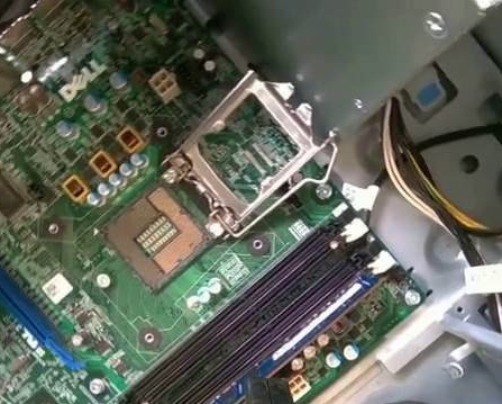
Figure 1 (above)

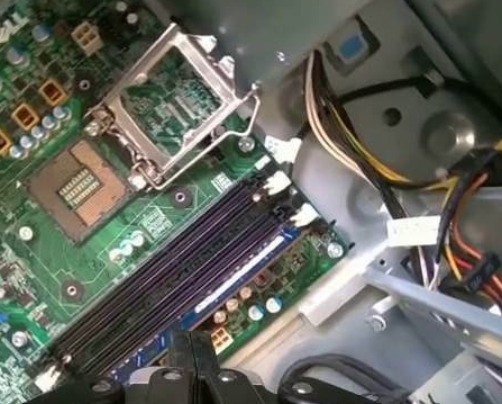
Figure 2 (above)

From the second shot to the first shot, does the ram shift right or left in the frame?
Right
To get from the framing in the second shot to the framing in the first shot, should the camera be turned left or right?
Left
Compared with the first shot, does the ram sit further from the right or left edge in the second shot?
Right
